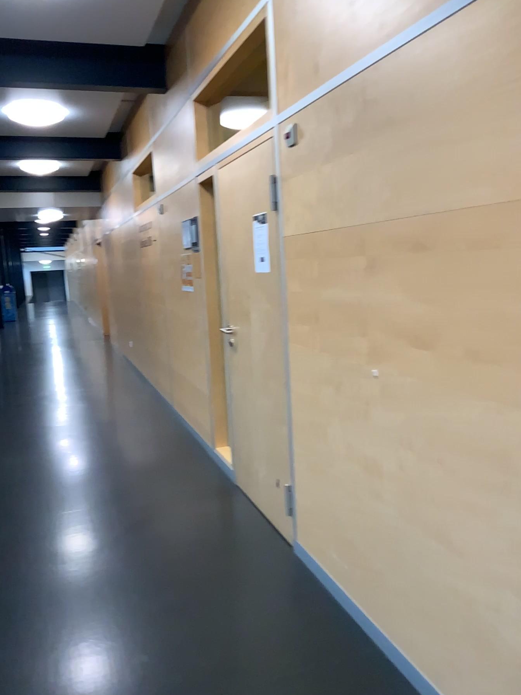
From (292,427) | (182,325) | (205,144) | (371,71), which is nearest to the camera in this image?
(371,71)

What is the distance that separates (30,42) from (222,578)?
148 inches

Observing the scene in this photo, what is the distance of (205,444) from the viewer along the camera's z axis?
15.8 feet

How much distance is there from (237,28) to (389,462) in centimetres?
232

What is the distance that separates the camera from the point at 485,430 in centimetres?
162

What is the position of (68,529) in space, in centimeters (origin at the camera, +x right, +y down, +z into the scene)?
(-107, 101, 345)

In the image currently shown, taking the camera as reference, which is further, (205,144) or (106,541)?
(205,144)

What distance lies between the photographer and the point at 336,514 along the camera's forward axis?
8.44 feet

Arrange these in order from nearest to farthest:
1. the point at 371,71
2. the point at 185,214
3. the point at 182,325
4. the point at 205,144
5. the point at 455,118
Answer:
1. the point at 455,118
2. the point at 371,71
3. the point at 205,144
4. the point at 185,214
5. the point at 182,325

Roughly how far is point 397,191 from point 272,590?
5.89 ft

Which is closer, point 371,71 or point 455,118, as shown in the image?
point 455,118

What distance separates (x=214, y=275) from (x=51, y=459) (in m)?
1.91

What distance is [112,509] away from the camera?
371 cm

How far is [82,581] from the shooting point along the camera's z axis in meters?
2.89

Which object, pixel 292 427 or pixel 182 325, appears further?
pixel 182 325

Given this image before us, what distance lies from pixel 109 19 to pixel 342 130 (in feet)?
8.24

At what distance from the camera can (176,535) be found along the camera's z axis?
10.9 ft

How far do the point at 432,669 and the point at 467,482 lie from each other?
718mm

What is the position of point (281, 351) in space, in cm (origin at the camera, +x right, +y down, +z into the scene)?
(10, 2, 300)

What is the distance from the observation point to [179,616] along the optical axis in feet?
8.41

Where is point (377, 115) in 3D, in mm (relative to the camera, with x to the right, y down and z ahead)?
(374, -742, 1976)

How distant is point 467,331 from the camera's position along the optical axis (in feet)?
5.43

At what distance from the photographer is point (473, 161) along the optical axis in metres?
1.56
